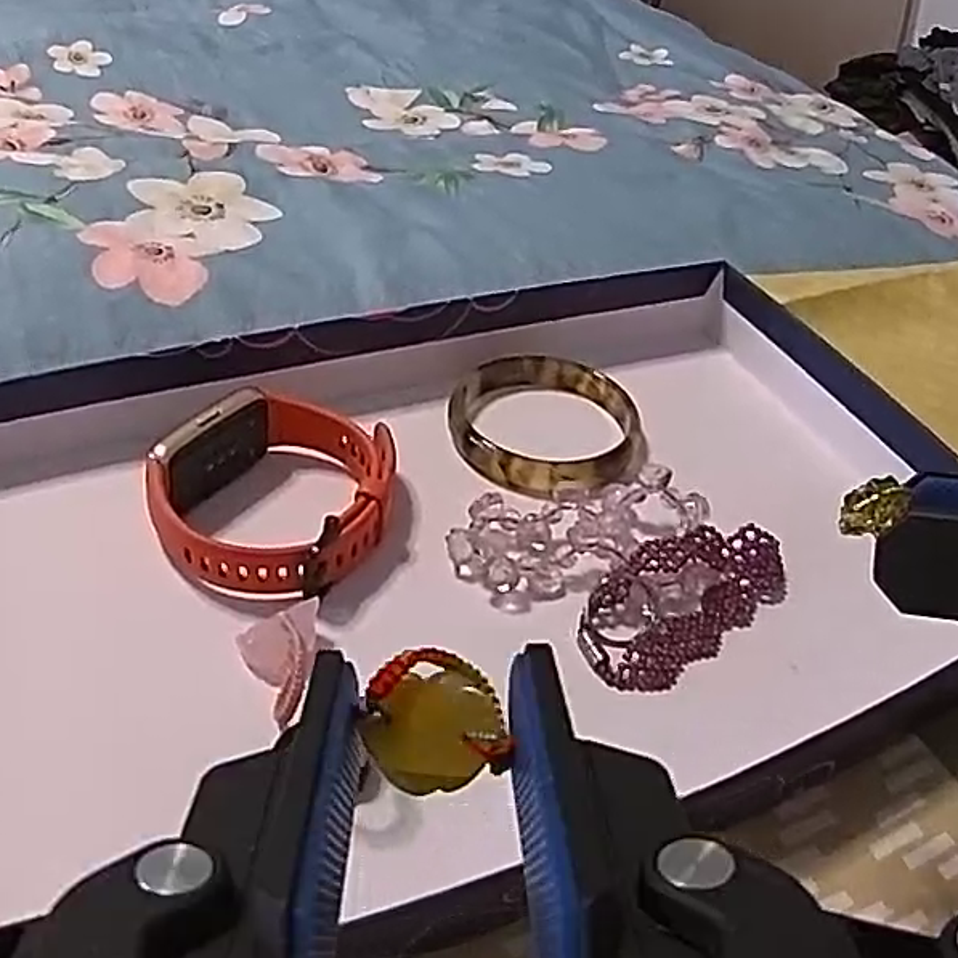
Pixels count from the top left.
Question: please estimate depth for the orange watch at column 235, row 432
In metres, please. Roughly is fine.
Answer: 0.28 metres.

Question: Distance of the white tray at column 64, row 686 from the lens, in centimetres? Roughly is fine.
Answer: 23 centimetres.

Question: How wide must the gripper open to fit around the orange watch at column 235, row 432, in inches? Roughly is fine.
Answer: 3 inches.

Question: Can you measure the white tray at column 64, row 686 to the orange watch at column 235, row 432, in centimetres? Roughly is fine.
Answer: 9 centimetres.

